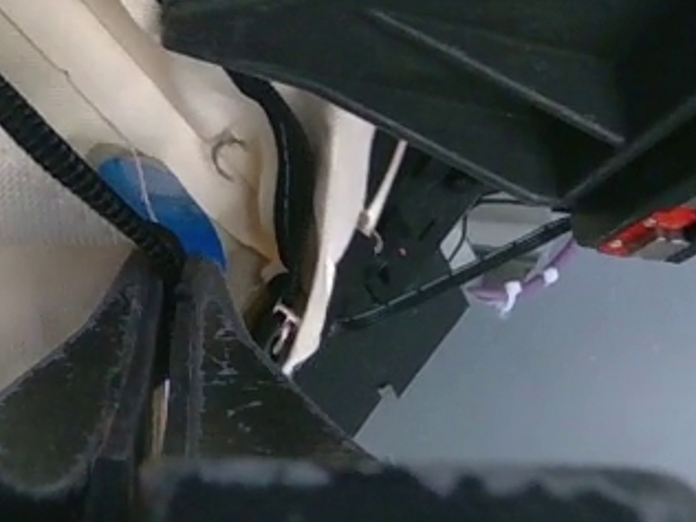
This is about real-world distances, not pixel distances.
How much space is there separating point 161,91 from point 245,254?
0.128 feet

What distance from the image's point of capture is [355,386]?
0.456 m

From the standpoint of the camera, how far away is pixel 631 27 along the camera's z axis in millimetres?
154

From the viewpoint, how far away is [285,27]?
0.159 meters

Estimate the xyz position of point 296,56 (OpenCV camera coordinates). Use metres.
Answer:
(-0.009, -0.036, 0.165)

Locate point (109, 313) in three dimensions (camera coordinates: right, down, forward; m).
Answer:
(-0.028, 0.006, 0.110)

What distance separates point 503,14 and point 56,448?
107 millimetres

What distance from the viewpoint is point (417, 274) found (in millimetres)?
470

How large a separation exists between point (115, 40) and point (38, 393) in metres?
0.108

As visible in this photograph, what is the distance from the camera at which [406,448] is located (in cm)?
48.7

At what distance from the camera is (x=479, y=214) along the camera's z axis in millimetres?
504

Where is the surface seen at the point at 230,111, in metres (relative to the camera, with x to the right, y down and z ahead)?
(-0.025, -0.032, 0.198)

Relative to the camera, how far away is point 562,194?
0.178 meters

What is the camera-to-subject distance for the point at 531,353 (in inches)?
21.78

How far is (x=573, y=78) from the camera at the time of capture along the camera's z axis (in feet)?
0.525

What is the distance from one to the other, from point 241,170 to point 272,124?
0.012 m
